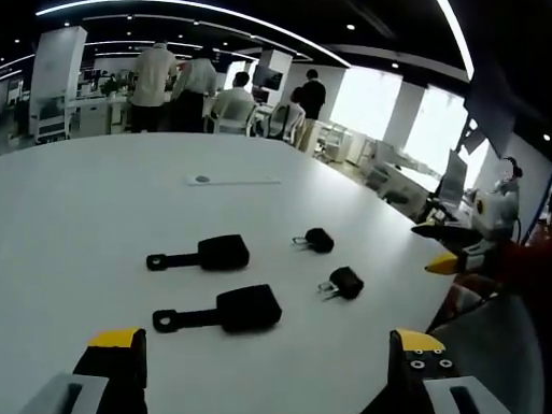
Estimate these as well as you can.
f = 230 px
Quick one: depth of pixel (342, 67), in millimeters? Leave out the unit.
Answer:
4529
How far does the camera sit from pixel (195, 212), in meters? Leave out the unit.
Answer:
0.434
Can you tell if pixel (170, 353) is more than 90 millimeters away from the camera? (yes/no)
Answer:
Yes.
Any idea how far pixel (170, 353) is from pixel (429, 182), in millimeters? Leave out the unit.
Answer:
2789
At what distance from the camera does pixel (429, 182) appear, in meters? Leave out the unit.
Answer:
2.189
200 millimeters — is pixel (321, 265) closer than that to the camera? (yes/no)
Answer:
No.
